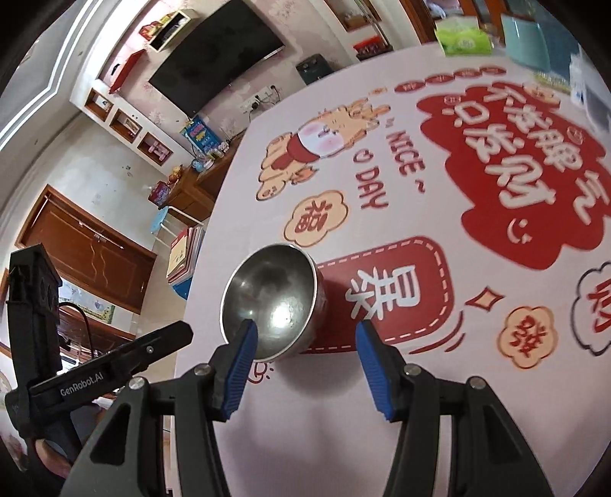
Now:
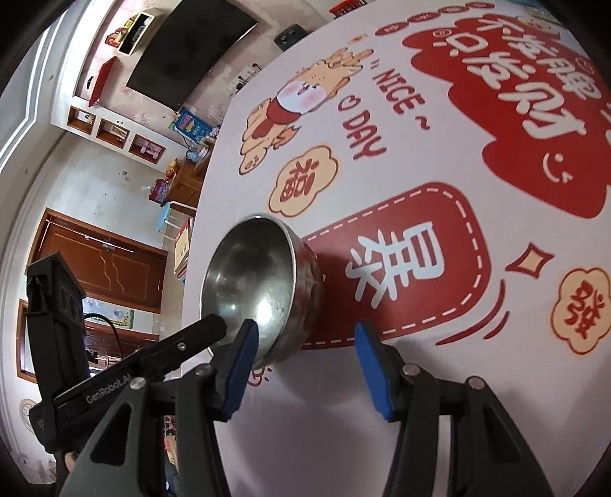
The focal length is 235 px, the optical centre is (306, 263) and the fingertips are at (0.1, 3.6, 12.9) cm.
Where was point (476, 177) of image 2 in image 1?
[453, 236]
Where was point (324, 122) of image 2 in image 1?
[339, 169]
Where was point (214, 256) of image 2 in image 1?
[240, 268]
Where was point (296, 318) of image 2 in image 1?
[310, 326]
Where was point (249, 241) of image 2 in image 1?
[272, 262]
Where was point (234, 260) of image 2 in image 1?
[259, 274]
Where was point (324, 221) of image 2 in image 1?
[331, 255]
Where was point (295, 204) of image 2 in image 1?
[308, 237]
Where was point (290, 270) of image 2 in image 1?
[304, 289]
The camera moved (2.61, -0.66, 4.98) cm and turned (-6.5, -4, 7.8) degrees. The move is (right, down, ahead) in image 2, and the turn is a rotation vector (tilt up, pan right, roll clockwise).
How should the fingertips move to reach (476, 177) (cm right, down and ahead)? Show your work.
Match in image 1: (453, 236)
Lens distortion: too large to triangulate
Depth ≈ 12.0 cm
Right of the camera ≈ 11.6 cm
Down from the camera ≈ -5.8 cm
From the fingertips = (right, down, depth) − fingertips = (11.6, -5.8, 12.0) − (0.1, 3.6, 12.9) = (11.5, -9.4, -0.9) cm
Between the fingers? no
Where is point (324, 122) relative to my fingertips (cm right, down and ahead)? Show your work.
Match in image 1: (339, 169)
Lens distortion: significant, but it mostly cancels in the depth
With the camera's turn undone = (339, 169) rotated by (6.5, 4, -7.8) degrees = (342, 130)
Shift in x = 342 − 324 = 18 px
Pixels from centre = 342 − 306 = 36 px
Depth = (focal length × move right − pixels from centre × move ahead) ÷ shift = (235 × 2.61 − 36 × 4.98) ÷ 18 = (613.35 − 179.28) ÷ 18 = 434.07 ÷ 18 = 24.1 cm
Right of the camera ≈ 2.1 cm
Down from the camera ≈ -16.8 cm
From the fingertips = (right, down, depth) − fingertips = (2.1, -16.8, 24.1) − (0.1, 3.6, 12.9) = (2.0, -20.4, 11.2) cm
Between the fingers? no
